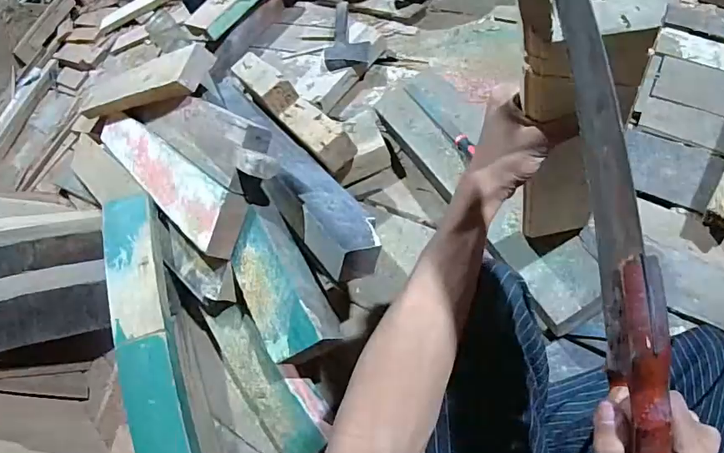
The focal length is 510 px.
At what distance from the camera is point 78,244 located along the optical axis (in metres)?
0.945

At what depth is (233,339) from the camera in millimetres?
848

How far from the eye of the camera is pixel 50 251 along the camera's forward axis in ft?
3.019

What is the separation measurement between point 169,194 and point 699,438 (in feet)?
2.948

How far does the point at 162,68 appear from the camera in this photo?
3.270ft

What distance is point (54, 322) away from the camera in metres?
0.813

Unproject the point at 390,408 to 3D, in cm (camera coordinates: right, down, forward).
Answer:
(1.9, 12.9, 35.0)

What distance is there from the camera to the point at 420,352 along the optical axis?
1.210ft

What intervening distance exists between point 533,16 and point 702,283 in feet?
1.920

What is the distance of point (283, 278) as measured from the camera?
710 millimetres

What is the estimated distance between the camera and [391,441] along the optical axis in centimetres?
33.9

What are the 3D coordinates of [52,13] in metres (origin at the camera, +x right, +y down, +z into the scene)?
(-1.499, -1.011, 1.961)

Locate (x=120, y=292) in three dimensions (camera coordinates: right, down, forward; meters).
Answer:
(-0.424, 0.109, 0.820)

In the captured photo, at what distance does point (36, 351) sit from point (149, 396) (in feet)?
1.312

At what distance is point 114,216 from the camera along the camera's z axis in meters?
0.889
